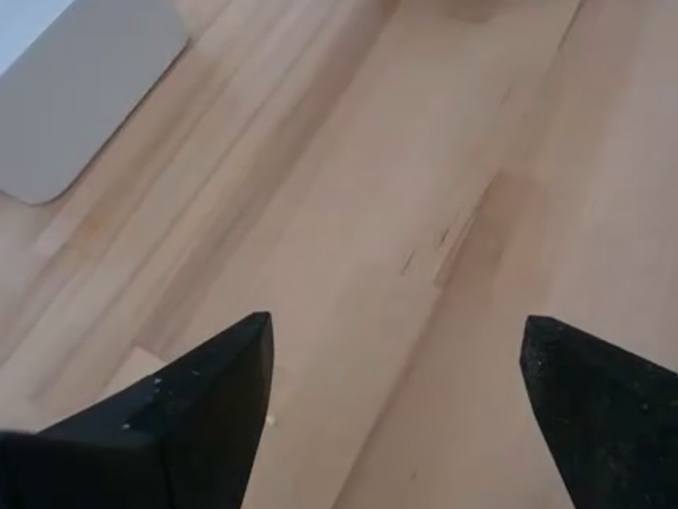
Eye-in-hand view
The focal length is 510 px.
<question>Need depth of the spot at 522,222 from the camera.</question>
<answer>around 24.6 cm</answer>
<question>Need depth of the spot at 263,27 from the camera.</question>
<answer>around 37.7 cm</answer>
<question>Need depth of the spot at 160,30 from the camera.</question>
<answer>around 36.4 cm</answer>
<question>Need depth of the spot at 316,11 from the camera.</question>
<answer>around 36.9 cm</answer>
<question>Need depth of the spot at 111,68 from the camera.</question>
<answer>around 34.3 cm</answer>
<question>Need depth of the spot at 601,220 from the camera.</question>
<answer>around 23.5 cm</answer>
